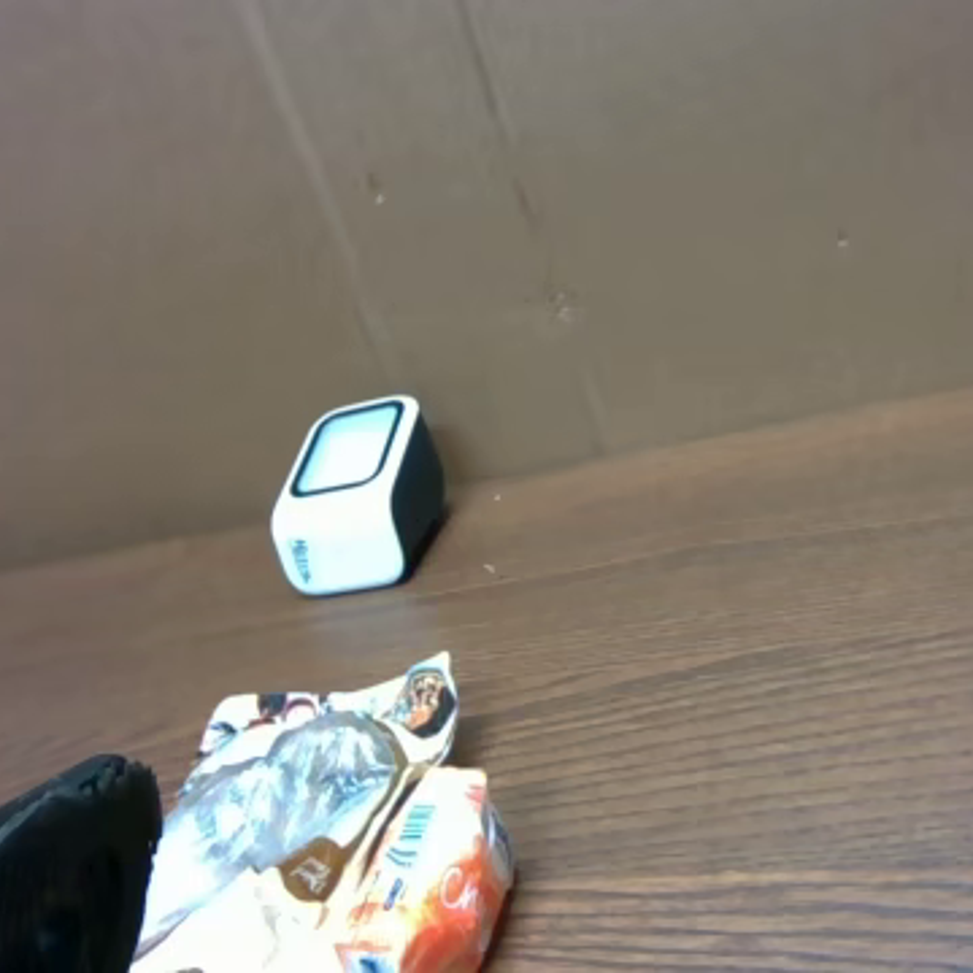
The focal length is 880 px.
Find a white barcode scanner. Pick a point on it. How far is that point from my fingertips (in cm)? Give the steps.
Where the fingertips would meet: pixel (601, 805), depth ~ 9.5 cm
White barcode scanner: pixel (355, 522), depth ~ 55.6 cm
Ahead = object depth - fingertip depth = 55.6 - 9.5 = 46.1 cm
Right of the fingertips ~ -15.7 cm
Down from the fingertips ~ -0.9 cm
Straight-line distance = sqrt(ahead**2 + right**2 + down**2) = sqrt(46.1**2 + (-15.7)**2 + (-0.9)**2) = 48.7 cm
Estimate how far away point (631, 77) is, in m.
0.542
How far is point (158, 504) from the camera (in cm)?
77.7
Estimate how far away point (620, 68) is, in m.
0.541
